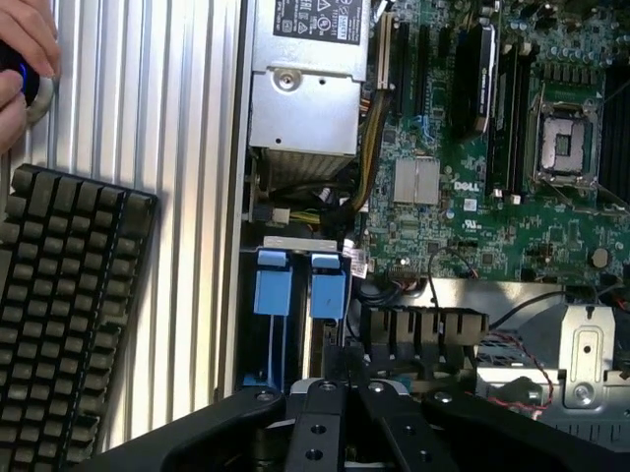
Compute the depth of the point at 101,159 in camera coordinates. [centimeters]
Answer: It's 37.7 cm away.
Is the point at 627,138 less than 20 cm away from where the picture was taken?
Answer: nope
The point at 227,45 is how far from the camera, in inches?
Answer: The point at 227,45 sits about 15.2 in away.
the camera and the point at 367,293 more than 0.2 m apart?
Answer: yep
